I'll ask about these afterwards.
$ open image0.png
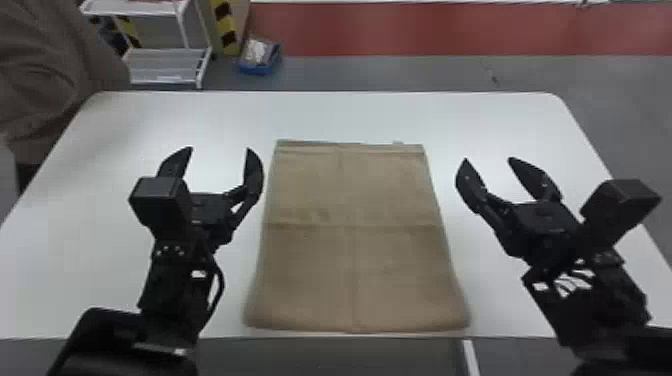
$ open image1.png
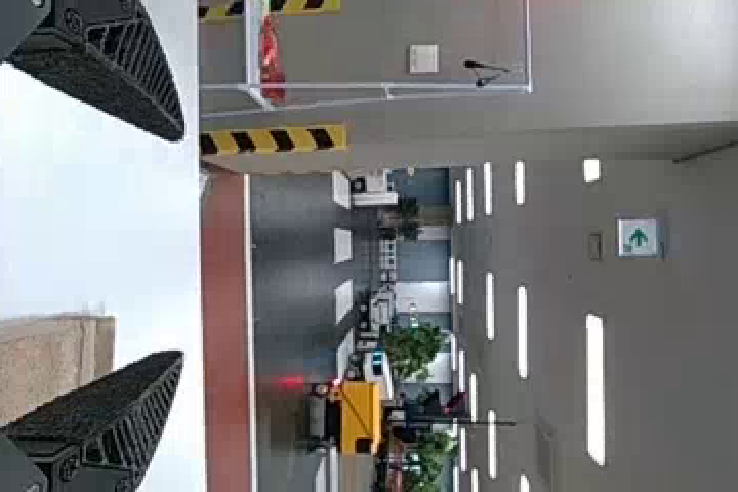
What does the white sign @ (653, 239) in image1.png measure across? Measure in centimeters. The real width of the white sign @ (653, 239) in image1.png is roughly 24 centimeters.
